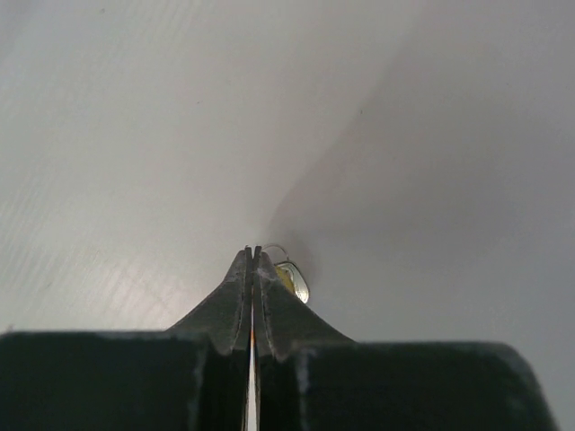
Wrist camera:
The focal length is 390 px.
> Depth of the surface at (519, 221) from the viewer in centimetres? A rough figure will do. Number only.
16
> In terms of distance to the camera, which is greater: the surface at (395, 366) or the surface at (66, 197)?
surface at (66, 197)
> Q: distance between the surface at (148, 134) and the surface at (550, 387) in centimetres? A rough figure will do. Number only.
20
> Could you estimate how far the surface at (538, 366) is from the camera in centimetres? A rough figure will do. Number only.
16
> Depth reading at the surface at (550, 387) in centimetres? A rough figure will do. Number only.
16
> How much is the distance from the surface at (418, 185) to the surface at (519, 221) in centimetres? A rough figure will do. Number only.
4
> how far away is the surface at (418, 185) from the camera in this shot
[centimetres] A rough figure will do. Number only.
16
